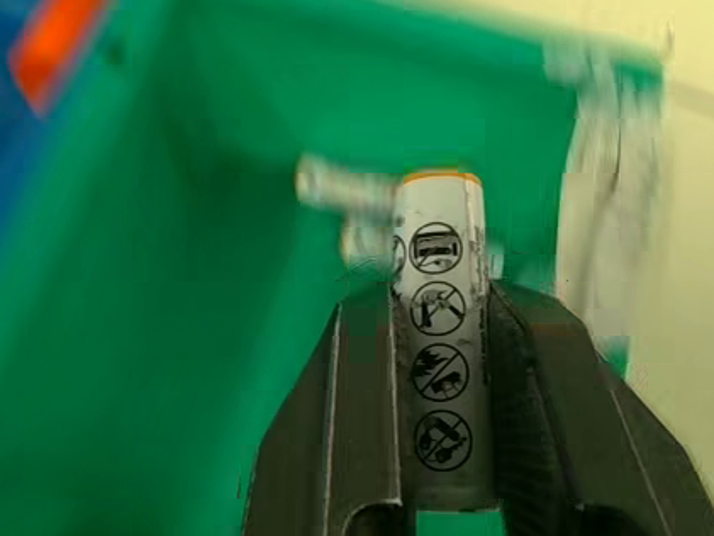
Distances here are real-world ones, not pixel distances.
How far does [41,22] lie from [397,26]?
11.9 cm

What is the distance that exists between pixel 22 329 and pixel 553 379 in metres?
0.112

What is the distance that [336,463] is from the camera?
6.0 cm

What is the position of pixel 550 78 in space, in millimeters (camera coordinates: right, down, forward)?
(49, -49, 171)

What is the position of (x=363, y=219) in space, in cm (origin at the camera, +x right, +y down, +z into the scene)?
(0.2, -1.6, 22.7)

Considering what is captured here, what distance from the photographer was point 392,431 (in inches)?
2.48

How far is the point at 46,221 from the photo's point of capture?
0.468ft

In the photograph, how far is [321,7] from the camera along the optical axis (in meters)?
0.177

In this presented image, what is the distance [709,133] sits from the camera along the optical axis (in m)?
0.275

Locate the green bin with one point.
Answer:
[180, 357]

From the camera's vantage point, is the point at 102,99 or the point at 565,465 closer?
the point at 565,465

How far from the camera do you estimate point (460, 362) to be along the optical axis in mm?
85

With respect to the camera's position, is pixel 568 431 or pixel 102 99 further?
pixel 102 99

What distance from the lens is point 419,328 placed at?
8.8 cm

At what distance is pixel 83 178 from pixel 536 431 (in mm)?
122

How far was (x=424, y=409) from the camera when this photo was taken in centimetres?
8.3
